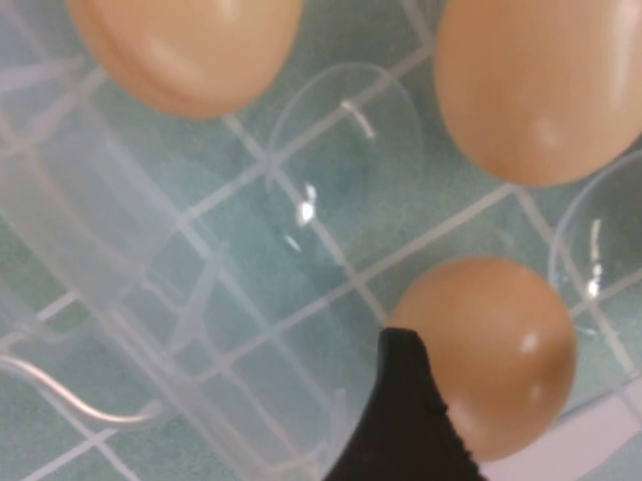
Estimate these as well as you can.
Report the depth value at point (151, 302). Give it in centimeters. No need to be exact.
16 cm.

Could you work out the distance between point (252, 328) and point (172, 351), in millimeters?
23 mm.

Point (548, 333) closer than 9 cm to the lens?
No.

